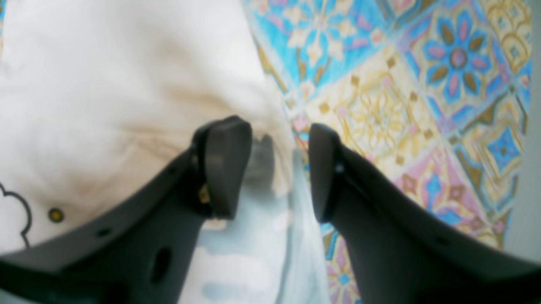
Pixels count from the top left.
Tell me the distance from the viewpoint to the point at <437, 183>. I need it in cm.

Roughly 19.7 cm from the viewpoint.

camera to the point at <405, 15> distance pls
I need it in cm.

Around 18.3 cm.

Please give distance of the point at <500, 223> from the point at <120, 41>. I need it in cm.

Estimated: 34.5 cm.

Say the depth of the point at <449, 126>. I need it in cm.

Maybe 19.6 cm.

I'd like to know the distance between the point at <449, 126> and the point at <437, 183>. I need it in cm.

Best guess: 4.9 cm.

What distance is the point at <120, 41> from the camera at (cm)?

Maybe 16.1 cm.

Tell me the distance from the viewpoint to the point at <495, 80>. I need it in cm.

Depth: 19.6 cm.

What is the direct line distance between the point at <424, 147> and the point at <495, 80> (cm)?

It's about 8.5 cm.

